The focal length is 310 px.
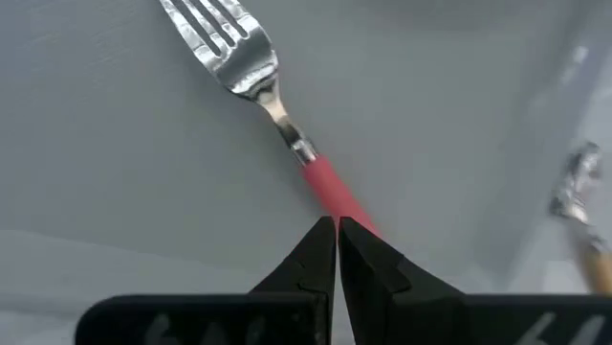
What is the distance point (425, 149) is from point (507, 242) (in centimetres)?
15.1

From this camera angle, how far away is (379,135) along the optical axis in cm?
21.6

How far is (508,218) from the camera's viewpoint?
294mm

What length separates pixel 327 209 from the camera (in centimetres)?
19.6

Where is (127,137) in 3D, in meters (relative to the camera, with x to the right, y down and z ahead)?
(-0.092, -0.019, 0.156)

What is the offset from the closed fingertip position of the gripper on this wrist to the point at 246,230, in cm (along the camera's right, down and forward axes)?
(-4.9, 1.4, 8.0)

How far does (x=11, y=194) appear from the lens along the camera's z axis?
5.57 inches

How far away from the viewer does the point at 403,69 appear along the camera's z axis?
21.3cm

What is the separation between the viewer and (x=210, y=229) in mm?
181

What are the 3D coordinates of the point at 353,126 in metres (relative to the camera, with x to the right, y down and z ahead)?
(0.029, -0.033, 0.206)

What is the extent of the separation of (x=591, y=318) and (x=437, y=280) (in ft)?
0.091

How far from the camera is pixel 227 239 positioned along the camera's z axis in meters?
0.186

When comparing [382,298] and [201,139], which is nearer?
[382,298]

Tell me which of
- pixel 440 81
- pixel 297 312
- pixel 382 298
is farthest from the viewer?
pixel 440 81

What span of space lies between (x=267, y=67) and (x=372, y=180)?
109 millimetres

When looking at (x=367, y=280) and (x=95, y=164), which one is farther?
(x=95, y=164)

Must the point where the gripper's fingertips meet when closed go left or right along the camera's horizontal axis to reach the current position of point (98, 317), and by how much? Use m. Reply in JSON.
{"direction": "left", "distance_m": 0.034}

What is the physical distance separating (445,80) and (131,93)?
0.206 meters

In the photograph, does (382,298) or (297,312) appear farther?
(382,298)

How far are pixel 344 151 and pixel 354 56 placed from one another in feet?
0.201

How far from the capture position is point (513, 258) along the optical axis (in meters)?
0.310

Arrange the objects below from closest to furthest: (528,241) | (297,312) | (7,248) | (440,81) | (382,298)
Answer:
1. (297,312)
2. (382,298)
3. (7,248)
4. (440,81)
5. (528,241)

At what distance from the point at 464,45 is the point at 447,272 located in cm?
18.9

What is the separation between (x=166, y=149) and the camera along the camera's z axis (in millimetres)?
164

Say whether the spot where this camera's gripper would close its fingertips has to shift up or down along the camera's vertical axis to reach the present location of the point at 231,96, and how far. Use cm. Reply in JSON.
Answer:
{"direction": "up", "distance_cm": 6.3}

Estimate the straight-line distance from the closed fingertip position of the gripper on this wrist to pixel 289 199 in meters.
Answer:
0.092

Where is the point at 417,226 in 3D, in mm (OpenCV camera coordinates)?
(87, 41, 248)
